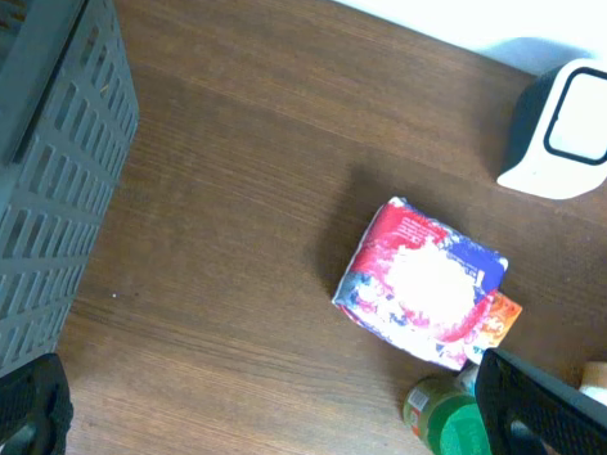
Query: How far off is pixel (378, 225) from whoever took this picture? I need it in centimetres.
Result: 41 centimetres.
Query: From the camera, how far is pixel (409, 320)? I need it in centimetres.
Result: 39 centimetres.
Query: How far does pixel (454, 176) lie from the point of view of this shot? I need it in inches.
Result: 19 inches.
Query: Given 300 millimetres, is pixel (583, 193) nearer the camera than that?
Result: No.
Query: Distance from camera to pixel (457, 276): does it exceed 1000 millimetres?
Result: No.
